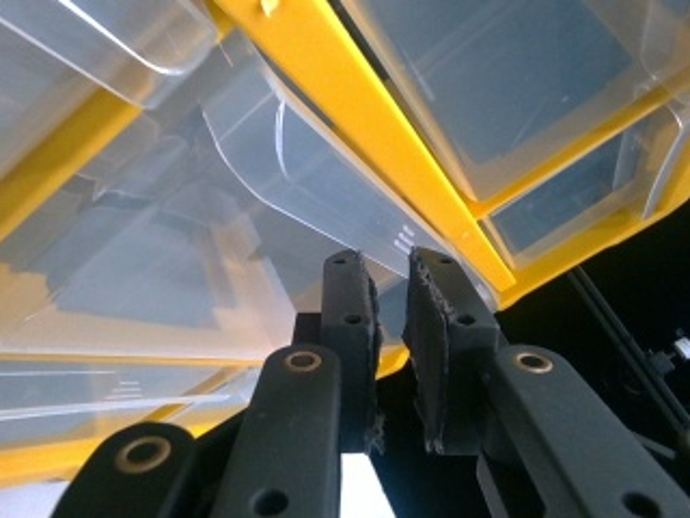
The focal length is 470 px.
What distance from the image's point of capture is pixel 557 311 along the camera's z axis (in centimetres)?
142.6

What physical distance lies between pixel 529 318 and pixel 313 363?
152.5 cm

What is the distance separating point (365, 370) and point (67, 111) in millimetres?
65

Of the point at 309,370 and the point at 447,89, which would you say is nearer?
the point at 309,370

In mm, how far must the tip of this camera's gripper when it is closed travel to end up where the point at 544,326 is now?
1470

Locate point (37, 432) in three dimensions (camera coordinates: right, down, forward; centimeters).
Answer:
(-11.6, 6.6, 17.7)

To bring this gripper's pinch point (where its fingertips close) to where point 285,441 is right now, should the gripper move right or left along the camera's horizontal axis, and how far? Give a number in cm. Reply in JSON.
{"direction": "left", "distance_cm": 1.7}

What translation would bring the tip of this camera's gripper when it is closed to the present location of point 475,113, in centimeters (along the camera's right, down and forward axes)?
(2.5, -4.7, 1.3)

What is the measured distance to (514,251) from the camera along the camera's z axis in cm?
25.7

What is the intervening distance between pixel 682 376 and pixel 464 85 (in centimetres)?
154.4

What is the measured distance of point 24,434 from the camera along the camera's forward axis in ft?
0.57

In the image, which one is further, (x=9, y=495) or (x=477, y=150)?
(x=9, y=495)

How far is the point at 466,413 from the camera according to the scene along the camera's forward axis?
80 millimetres

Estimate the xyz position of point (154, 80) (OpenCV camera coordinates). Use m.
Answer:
(-0.024, -0.023, 0.060)

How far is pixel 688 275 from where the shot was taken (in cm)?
137.7

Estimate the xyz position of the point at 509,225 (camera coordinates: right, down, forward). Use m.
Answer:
(0.079, -0.016, 0.225)

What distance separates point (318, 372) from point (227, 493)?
24 mm

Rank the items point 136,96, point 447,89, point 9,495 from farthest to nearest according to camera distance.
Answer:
point 9,495
point 447,89
point 136,96

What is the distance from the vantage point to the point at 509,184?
167mm

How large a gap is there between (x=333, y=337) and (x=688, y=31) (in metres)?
0.13

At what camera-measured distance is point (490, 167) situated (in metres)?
0.15

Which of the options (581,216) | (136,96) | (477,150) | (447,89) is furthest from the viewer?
(581,216)

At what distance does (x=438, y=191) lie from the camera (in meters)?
0.14

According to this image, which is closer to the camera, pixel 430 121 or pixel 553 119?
pixel 430 121

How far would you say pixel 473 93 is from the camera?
0.12 metres

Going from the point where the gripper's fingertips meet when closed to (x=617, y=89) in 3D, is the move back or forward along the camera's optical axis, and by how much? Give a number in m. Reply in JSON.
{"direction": "forward", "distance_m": 0.033}

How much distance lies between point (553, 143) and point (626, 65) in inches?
1.17
